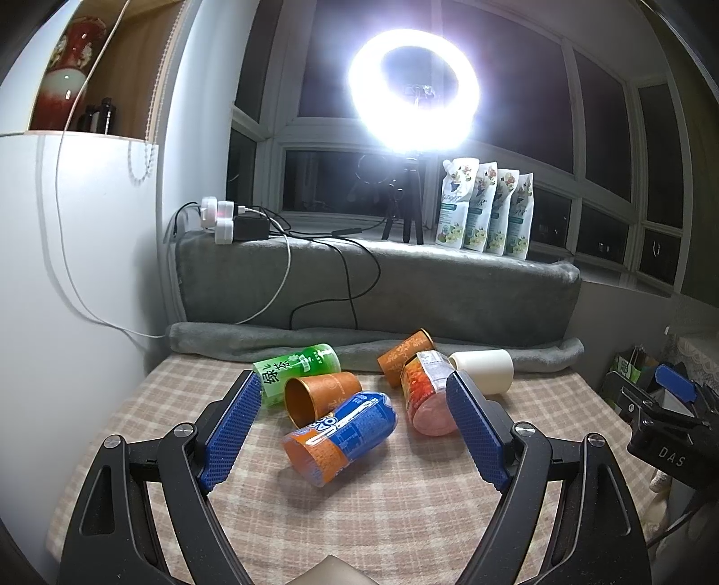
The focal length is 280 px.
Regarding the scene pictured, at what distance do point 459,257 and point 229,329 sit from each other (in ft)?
1.35

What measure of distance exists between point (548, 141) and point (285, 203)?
1396 mm

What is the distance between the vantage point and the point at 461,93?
1.393 ft

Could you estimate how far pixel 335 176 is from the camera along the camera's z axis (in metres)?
1.14

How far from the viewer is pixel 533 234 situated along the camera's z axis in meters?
1.19

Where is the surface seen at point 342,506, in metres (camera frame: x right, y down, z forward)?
(-0.012, 0.203, 0.217)

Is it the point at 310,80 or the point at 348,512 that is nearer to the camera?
the point at 348,512

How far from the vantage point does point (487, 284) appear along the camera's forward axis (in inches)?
17.90

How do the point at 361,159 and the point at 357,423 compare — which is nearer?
the point at 357,423

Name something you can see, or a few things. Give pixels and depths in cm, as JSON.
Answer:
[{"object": "red-orange cup", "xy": [425, 398], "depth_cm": 29.3}, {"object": "checked cloth", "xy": [360, 518], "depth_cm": 20.4}, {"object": "orange cup", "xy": [405, 356], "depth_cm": 39.0}, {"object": "green cup", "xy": [299, 367], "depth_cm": 35.6}, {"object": "white cup", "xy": [483, 371], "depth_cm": 36.5}, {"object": "brown cup", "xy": [321, 396], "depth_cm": 30.1}]

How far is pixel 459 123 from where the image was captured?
1.474 ft

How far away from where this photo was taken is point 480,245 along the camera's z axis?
1.988 ft

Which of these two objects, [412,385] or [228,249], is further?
[228,249]

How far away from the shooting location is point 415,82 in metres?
0.45

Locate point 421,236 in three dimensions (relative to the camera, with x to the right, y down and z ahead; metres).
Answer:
(0.131, -0.124, 0.525)

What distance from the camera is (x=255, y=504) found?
203mm

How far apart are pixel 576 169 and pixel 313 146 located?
1.40 metres

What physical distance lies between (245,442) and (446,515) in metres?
0.24
